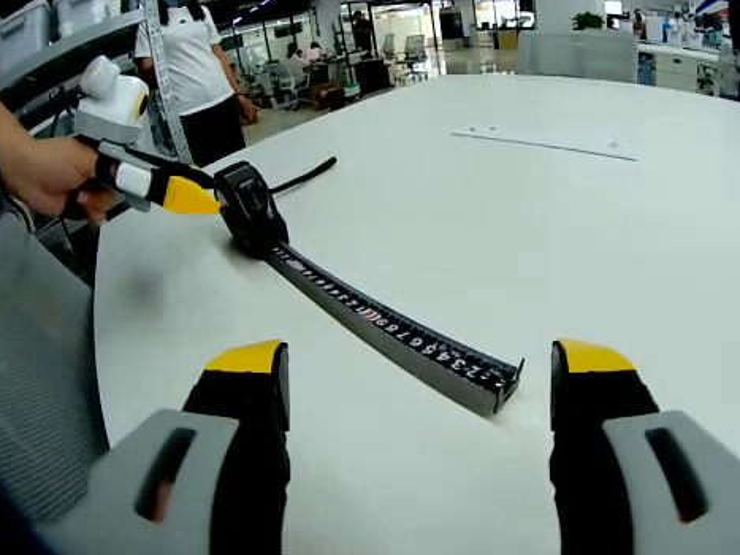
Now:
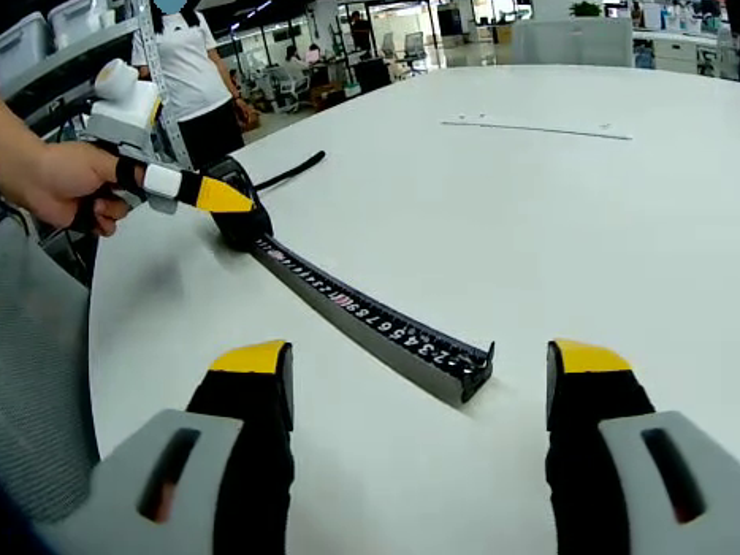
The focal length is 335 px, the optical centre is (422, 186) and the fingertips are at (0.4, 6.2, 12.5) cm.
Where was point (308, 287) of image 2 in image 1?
[333, 301]
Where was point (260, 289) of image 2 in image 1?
[278, 298]
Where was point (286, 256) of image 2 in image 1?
[305, 266]
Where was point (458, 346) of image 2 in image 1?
[489, 362]
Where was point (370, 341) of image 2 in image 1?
[402, 357]
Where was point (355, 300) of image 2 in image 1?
[383, 315]
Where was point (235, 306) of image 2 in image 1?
[249, 313]
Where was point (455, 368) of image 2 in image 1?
[487, 382]
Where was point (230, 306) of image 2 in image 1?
[244, 313]
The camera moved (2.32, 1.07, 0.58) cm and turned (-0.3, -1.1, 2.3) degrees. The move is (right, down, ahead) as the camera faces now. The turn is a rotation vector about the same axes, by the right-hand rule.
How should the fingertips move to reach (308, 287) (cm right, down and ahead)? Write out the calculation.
In image 1: (333, 301)
Lens distortion: small
Corrected for the turn = (333, 301) rotated by (0.3, 1.1, -2.3) degrees = (345, 302)
Disparity in x = 345 - 308 = 37 px
Pixels from centre = 345 - 422 = -77 px
Depth = (focal length * move right - pixels from centre * move ahead) / disparity = (335 * 2.32 - (-77) * 0.58) / 37 = (777.2 - (-44.66)) / 37 = 821.86 / 37 = 22.2 cm
Right of the camera: about -8.2 cm
Down from the camera: about 7.3 cm
From the fingertips = (right, down, depth) - fingertips = (-8.2, 7.3, 22.2) - (0.4, 6.2, 12.5) = (-8.6, 1.1, 9.7) cm
If I closed now, would that point be between the fingertips? no
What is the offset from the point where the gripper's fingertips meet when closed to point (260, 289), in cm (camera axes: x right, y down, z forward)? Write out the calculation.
In image 1: (278, 298)
Lens distortion: too large to triangulate
Estimated depth: about 23.4 cm
Right of the camera: about -12.8 cm
Down from the camera: about 8.1 cm
From the fingertips = (right, down, depth) - fingertips = (-12.8, 8.1, 23.4) - (0.4, 6.2, 12.5) = (-13.2, 1.9, 10.9) cm
If I closed now, would that point be between the fingertips? no
